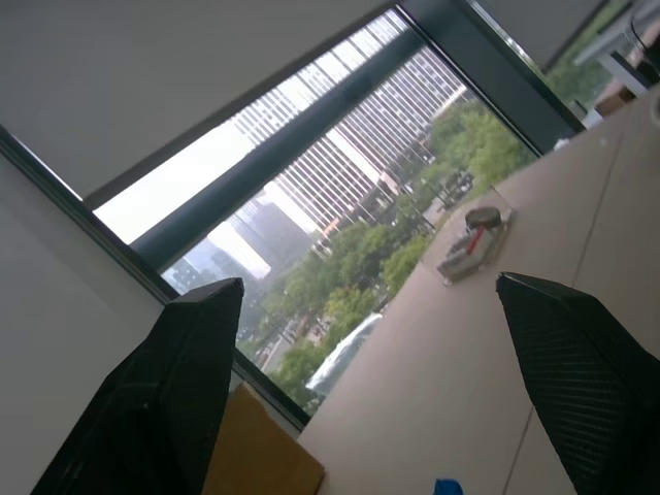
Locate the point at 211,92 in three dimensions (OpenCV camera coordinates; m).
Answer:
(-0.332, -0.444, 1.140)

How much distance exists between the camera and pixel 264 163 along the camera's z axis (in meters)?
1.379

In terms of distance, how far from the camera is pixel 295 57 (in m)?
1.346

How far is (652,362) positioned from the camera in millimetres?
63

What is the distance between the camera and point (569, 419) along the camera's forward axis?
0.074 m

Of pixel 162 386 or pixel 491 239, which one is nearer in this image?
pixel 162 386

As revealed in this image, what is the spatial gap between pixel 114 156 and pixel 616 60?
1.280 metres

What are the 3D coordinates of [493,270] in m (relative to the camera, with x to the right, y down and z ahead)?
(0.228, 0.029, 0.566)

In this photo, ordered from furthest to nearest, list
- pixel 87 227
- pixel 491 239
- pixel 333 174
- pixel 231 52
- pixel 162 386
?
pixel 333 174 > pixel 231 52 > pixel 87 227 > pixel 491 239 > pixel 162 386

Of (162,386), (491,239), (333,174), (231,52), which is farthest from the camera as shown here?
(333,174)

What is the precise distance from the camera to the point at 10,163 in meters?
0.832

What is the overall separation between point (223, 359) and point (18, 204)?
0.991 m

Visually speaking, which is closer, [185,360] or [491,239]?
[185,360]

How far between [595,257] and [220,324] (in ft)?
1.313

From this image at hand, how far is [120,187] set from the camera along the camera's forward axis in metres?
1.006

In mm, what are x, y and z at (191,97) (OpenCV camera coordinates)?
(-376, -414, 1096)

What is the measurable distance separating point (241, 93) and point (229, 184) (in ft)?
0.907

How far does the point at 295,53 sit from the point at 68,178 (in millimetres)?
804

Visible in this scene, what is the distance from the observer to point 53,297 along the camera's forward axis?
33.43 inches

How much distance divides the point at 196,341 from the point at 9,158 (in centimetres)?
101.3

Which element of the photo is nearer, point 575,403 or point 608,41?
point 575,403

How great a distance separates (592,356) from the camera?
6.7cm

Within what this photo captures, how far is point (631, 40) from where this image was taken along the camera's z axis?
1014 millimetres
